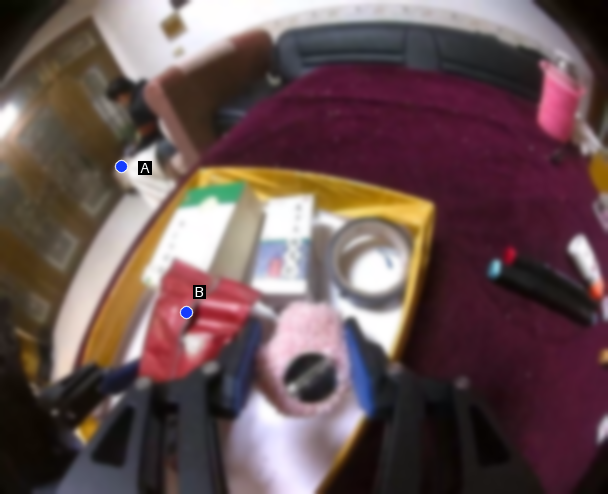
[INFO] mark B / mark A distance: 2479 mm.
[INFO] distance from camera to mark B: 119 mm.
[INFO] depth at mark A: 1643 mm.
